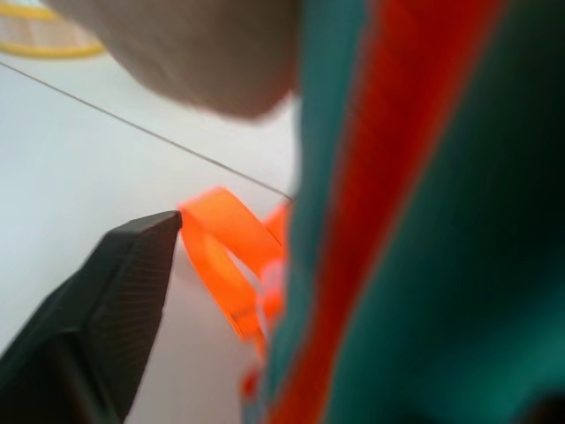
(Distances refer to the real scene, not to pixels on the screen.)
distance from the spot at 105,262 to the spot at 535,227 is roughly 6.6cm
The distance from the camera to the spot at 424,73 is 4.2cm.
From where the picture was taken, the spot at 408,303 is about 4.1cm away.
Comparing how far the spot at 105,262 and the spot at 523,121 are from the camera, the farther is the spot at 105,262.
